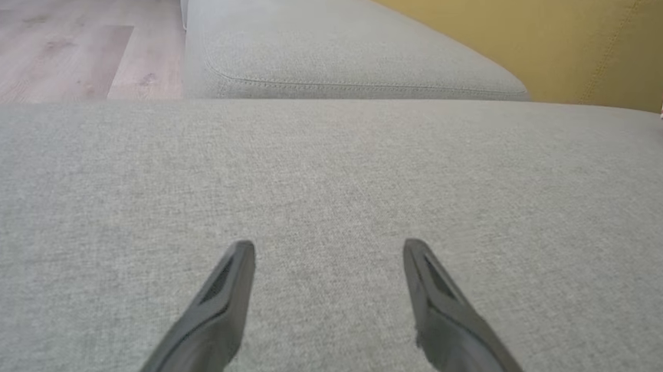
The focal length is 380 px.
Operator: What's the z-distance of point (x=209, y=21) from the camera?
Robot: 68.9 cm
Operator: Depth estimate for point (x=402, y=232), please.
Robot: 16.7 cm
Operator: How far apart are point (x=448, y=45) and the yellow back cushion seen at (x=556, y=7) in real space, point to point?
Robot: 19.1 cm
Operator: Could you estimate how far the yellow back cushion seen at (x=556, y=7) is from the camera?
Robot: 67.5 cm
